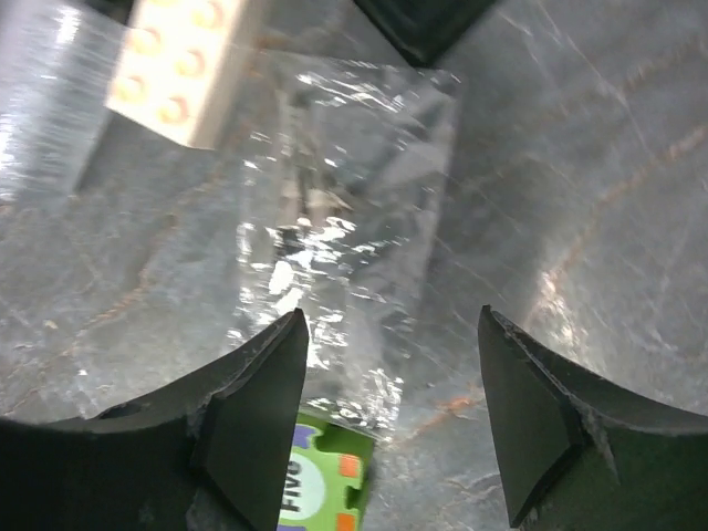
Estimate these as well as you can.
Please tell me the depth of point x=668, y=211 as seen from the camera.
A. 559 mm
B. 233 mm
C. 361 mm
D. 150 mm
D
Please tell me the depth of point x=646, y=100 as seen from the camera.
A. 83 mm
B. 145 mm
B
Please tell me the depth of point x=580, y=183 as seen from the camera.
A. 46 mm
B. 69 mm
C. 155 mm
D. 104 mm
C
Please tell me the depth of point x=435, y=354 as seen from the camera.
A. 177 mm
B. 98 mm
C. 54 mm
A
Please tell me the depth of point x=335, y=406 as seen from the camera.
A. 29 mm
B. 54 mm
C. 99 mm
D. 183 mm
D
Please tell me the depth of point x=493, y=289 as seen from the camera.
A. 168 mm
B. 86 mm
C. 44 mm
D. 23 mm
A
